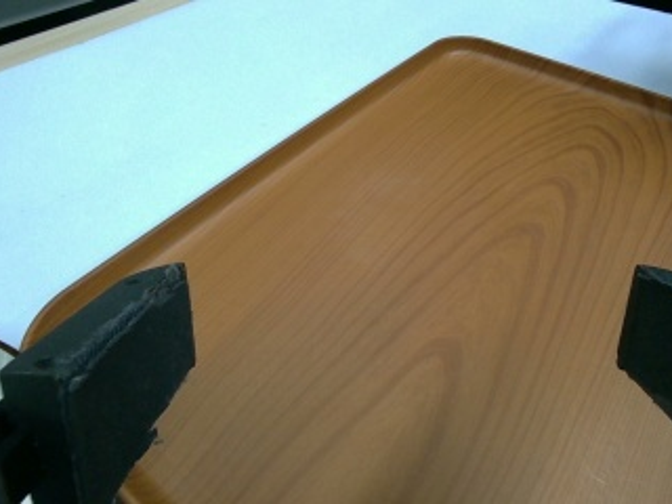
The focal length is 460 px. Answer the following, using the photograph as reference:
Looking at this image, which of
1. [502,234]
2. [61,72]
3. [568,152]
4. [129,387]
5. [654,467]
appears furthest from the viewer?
[61,72]

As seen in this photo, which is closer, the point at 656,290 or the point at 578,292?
the point at 656,290

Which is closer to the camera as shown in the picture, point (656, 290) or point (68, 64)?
point (656, 290)

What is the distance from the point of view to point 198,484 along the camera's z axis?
159mm

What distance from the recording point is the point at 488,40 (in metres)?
0.366

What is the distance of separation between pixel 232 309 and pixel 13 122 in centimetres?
22.8

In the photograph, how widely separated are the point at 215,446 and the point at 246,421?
1.4 cm

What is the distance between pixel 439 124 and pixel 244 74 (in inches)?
6.24

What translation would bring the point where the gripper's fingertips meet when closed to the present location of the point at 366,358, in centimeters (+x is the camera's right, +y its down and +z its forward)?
(-0.4, 3.6, 7.6)

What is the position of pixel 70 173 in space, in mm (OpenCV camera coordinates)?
(-157, -47, 280)

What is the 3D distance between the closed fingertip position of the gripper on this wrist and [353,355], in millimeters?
86

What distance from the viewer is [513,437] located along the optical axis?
0.165 metres

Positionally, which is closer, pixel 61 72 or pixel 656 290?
pixel 656 290

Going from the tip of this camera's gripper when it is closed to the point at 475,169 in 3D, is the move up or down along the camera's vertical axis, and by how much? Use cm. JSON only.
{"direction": "up", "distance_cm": 5.8}

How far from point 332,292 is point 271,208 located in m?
0.067

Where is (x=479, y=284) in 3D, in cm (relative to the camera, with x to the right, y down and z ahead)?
(6.8, 1.5, 21.2)

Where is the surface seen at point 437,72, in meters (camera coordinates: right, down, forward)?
(0.080, -0.140, 0.351)

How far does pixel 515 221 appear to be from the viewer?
240mm

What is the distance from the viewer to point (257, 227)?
24.2 cm

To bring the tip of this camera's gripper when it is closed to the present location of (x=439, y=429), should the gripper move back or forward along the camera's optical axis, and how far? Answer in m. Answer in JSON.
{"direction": "forward", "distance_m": 0.055}

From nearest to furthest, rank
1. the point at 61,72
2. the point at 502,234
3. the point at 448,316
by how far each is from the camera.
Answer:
the point at 448,316 < the point at 502,234 < the point at 61,72

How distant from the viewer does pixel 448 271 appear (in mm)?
218

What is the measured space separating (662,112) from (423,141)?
0.180 meters

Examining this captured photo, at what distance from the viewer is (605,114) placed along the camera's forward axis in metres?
0.310

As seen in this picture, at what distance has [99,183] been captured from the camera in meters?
0.274

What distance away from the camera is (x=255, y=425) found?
0.172 meters
